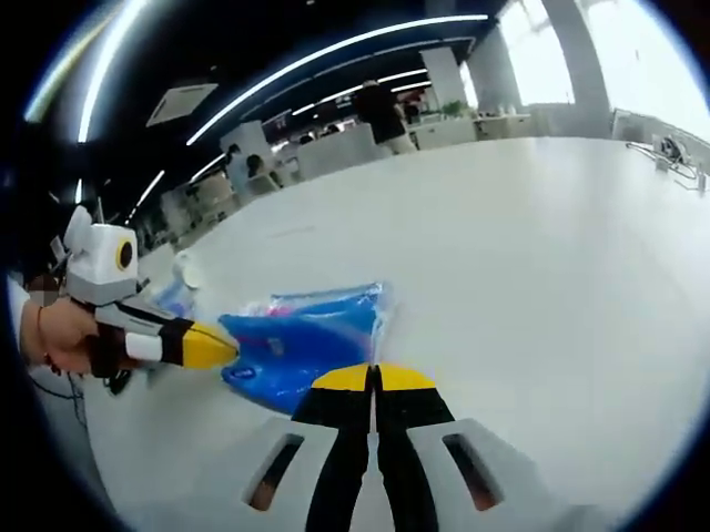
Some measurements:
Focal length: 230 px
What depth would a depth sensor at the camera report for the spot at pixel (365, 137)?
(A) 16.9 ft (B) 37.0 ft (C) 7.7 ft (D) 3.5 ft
D
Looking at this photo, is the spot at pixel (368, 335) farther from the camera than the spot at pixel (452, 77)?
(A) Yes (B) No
B
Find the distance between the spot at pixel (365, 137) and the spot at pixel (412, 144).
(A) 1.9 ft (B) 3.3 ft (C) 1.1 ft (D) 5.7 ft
D
